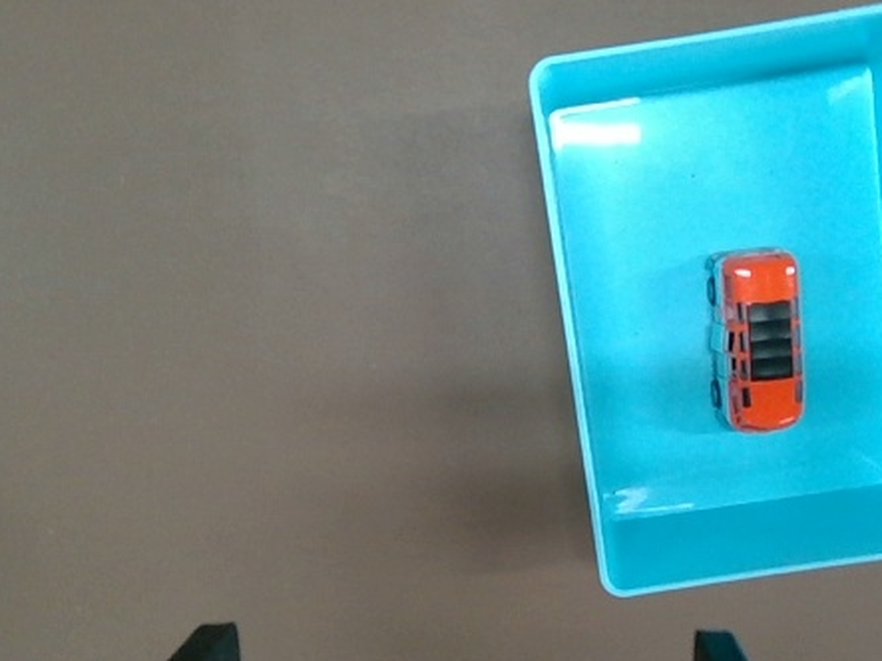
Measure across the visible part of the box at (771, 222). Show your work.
True span ≈ 32.1 cm
Edges: (744, 29), (821, 567)
Span in the image = √((821 − 744)² + (567 − 29)²) = 543 px
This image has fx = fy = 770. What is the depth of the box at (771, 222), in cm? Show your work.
Distance from the camera = focal length × true span / span in the image = 770 × 32.1 / 543 = 45.5 cm
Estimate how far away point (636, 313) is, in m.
0.55
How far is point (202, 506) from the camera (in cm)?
57.4
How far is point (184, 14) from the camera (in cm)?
52.2
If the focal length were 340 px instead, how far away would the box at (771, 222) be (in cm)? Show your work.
Distance from the camera = focal length × true span / span in the image = 340 × 32.1 / 543 = 20.1 cm
